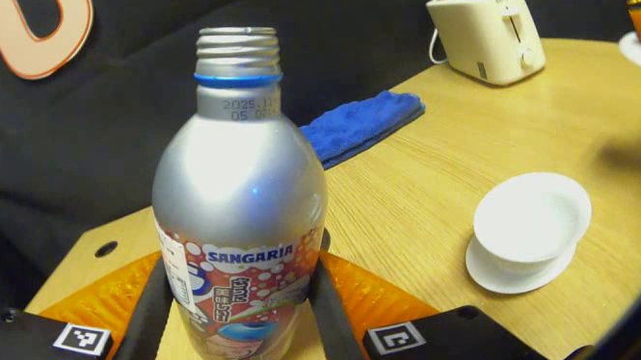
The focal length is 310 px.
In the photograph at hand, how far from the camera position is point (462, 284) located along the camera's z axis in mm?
190

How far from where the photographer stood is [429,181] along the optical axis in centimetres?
31.0

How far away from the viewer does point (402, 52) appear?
0.575m

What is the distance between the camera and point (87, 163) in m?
0.475

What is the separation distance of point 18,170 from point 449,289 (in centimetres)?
75.8

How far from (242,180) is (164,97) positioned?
1.580 ft

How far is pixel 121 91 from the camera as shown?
0.432 meters

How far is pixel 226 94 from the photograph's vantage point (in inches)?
3.27

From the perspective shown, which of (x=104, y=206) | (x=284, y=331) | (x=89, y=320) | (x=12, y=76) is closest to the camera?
(x=89, y=320)

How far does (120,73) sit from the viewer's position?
41.5 centimetres

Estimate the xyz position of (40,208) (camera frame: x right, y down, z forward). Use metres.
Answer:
(-0.606, 0.111, 0.482)

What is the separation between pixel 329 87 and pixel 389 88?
0.470 feet

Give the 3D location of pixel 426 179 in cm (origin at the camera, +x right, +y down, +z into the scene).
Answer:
(11.4, 0.3, 31.7)

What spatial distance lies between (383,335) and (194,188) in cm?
7.7

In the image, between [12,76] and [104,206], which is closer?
[12,76]

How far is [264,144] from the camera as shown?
0.089m

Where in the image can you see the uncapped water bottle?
(240, 198)

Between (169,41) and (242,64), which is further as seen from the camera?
(169,41)
